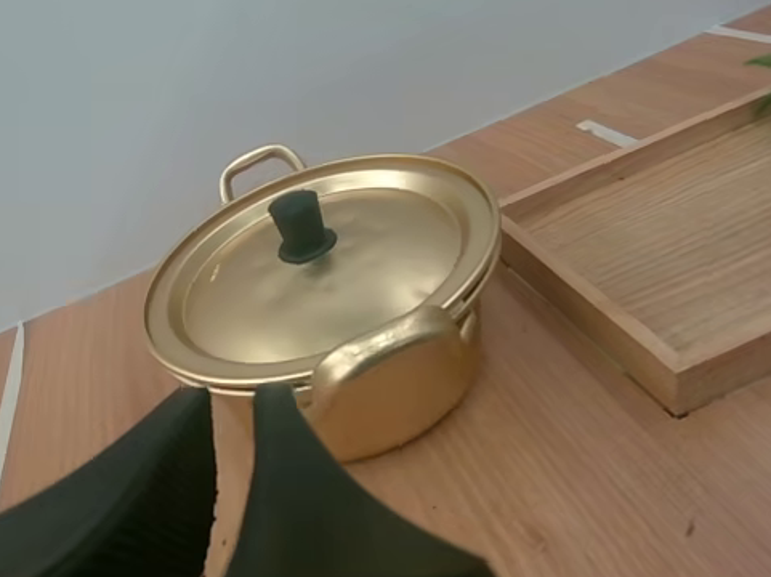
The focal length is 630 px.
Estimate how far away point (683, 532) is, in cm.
21.0
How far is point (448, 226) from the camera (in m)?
0.278
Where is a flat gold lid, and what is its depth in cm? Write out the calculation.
Position in the image: (321, 257)
Opposite edges: (151, 345), (484, 186)
Size in pixels = sqrt((484 - 151)**2 + (345 - 186)**2) = 369 px
Real size ~ 16.6 cm
Depth = focal length * real size / size in pixels = 630 * 16.6 / 369 = 28.3 cm
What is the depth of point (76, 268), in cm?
48.4
